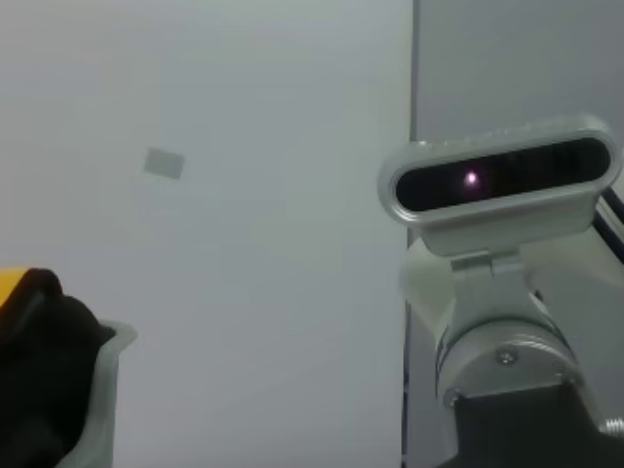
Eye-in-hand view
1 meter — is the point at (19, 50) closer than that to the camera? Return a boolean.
true

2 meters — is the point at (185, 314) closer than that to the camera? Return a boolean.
true

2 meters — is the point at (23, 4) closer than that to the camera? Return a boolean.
true

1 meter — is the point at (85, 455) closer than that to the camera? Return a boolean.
true

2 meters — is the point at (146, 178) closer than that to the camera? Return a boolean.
true

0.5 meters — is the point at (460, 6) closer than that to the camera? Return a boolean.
false

